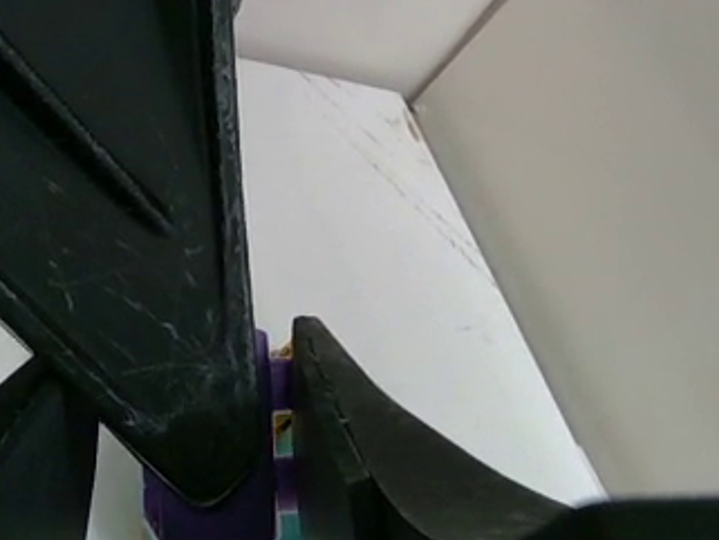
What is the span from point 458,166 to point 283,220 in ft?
0.888

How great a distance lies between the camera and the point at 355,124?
2.785 feet

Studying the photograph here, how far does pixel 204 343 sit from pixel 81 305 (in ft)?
0.055

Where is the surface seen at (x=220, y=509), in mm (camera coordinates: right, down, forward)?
(-19, 33, 121)

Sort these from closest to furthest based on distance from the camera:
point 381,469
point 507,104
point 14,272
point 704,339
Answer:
point 381,469 → point 14,272 → point 704,339 → point 507,104

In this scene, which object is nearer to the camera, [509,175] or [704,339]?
[704,339]

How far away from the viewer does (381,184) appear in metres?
0.812

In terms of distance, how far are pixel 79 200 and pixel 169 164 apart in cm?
1.3

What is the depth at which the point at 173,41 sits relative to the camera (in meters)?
0.119

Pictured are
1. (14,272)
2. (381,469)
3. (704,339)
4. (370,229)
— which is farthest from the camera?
(370,229)

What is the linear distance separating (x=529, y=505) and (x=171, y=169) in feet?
0.214

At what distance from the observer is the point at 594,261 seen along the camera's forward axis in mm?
785

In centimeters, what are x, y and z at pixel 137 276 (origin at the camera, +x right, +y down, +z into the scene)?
(-2.9, 0.1, 11.3)

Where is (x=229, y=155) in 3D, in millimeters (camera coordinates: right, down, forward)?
(-18, -16, 119)

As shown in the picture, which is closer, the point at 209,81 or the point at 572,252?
the point at 209,81

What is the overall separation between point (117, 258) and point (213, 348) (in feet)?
0.057

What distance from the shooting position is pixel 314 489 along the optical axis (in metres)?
0.104

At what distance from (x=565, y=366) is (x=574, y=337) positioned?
0.027 metres

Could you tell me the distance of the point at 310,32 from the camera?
0.841 meters

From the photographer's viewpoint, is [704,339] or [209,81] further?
[704,339]

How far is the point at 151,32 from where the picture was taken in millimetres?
118

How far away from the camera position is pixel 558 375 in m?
0.796

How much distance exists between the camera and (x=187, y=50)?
0.393 ft
